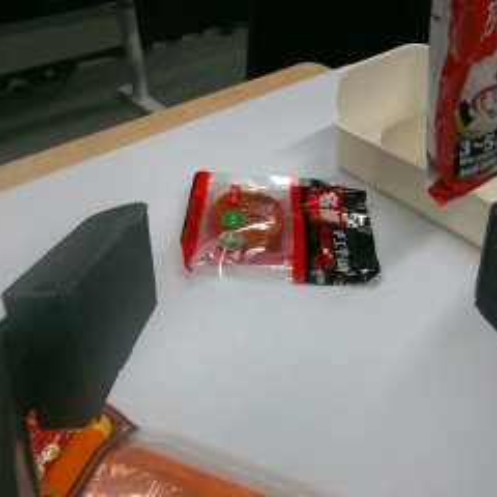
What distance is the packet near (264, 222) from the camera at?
35.6 cm.

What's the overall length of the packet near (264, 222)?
15.2 cm.

